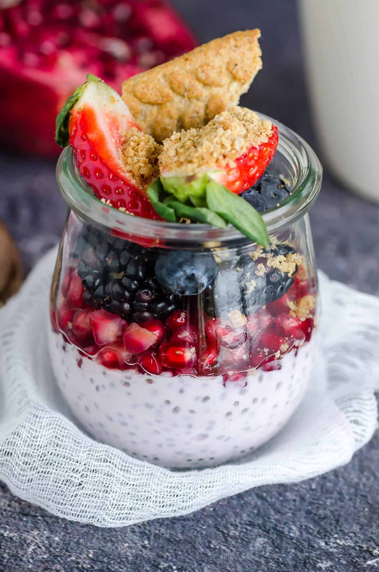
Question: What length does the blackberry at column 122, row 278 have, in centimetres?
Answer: 2.9

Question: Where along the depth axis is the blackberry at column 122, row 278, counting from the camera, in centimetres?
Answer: 23.9

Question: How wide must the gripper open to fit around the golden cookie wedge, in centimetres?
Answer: 1.9

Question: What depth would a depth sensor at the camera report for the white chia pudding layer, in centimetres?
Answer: 25.1

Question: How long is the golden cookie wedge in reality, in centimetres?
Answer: 3.9

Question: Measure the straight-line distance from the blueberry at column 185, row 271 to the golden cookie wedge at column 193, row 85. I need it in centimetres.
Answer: 5.6

